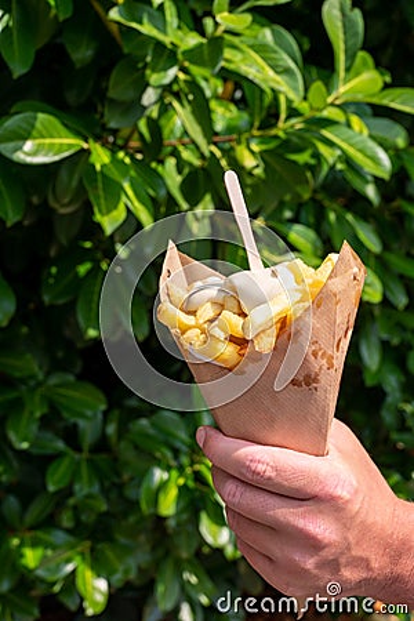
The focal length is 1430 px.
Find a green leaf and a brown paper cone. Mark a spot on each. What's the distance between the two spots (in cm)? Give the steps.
Green leaf: at (264, 64), depth ≈ 111.1 cm
Brown paper cone: at (307, 384), depth ≈ 81.6 cm
Gap across the image ≈ 23.4 cm
Depth gap = 111.1 − 81.6 = 29.5 cm
Total distance = √(gap across the image² + depth gap²) = √(23.4² + 29.5²) = 37.7 cm
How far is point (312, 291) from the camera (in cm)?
79.5
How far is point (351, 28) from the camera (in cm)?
120.7
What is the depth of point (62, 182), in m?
1.119
